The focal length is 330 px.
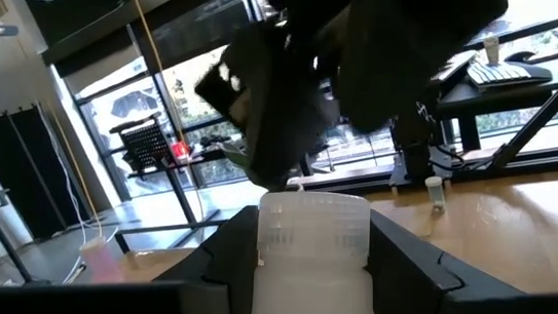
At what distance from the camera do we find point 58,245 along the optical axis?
404.2 cm

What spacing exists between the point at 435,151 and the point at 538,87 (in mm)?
393

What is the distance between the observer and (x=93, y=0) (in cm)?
380.6

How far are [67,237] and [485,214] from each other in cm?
490.8

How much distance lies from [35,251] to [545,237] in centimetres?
505.0

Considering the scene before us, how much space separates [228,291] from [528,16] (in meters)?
3.41

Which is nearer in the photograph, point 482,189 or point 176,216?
point 482,189

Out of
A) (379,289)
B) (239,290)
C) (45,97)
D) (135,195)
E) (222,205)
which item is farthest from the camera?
(135,195)

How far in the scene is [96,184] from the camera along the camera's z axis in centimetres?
466.4

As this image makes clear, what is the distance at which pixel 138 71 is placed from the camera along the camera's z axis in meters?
4.06

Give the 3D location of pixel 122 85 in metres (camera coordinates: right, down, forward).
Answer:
(-1.944, -0.888, 4.198)

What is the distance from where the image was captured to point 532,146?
656 millimetres

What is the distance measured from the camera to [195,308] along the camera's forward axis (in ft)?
0.14

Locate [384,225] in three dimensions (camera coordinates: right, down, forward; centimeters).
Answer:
(2.8, 1.8, 8.7)

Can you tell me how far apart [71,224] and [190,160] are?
2910mm

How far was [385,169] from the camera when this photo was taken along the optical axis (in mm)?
805

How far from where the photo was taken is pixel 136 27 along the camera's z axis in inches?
151.93

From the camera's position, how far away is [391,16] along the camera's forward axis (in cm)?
10.0

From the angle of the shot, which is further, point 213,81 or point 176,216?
point 176,216

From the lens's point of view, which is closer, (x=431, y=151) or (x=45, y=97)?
(x=431, y=151)

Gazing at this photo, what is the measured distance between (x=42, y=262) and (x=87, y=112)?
1.96 m

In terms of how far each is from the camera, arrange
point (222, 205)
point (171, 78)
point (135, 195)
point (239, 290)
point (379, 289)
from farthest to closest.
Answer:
1. point (135, 195)
2. point (171, 78)
3. point (222, 205)
4. point (379, 289)
5. point (239, 290)

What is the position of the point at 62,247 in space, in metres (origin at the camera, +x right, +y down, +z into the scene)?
(-2.560, 1.076, 3.917)
